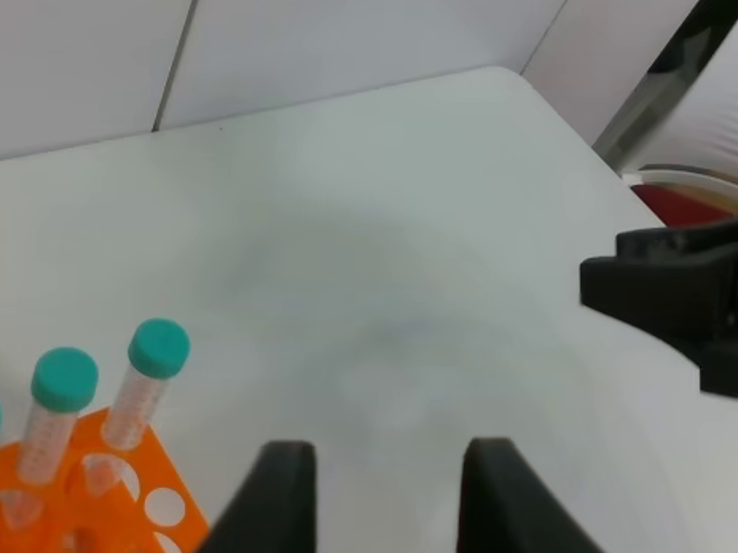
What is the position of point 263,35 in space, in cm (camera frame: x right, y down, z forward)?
(-6.2, -14.1, 56.7)

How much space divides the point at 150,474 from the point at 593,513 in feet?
0.881

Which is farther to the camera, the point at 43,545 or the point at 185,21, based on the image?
the point at 185,21

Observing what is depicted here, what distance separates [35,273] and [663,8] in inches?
28.80

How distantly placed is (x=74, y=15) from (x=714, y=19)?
1206mm

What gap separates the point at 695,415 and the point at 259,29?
0.365 m

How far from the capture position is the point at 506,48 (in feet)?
2.645

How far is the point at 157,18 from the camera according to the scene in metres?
0.494

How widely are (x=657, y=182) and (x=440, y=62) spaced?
2.387ft

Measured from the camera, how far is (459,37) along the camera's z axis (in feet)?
2.407

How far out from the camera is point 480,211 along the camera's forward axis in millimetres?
668

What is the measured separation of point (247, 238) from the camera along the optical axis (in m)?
0.553

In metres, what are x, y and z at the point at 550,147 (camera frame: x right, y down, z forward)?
(0.144, -0.102, 0.767)

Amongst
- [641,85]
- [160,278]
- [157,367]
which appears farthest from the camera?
[641,85]

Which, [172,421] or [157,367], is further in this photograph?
[172,421]

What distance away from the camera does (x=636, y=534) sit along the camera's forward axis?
21.16 inches

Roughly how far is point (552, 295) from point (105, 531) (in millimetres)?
367

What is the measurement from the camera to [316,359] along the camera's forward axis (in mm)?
517

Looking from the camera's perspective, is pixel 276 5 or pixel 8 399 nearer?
pixel 8 399

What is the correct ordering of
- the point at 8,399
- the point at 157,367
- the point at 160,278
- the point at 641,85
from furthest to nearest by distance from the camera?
1. the point at 641,85
2. the point at 160,278
3. the point at 8,399
4. the point at 157,367

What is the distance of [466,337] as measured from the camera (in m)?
0.579

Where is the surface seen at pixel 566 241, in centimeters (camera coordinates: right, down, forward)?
(14.1, -2.5, 69.1)

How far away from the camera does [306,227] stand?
58.0cm
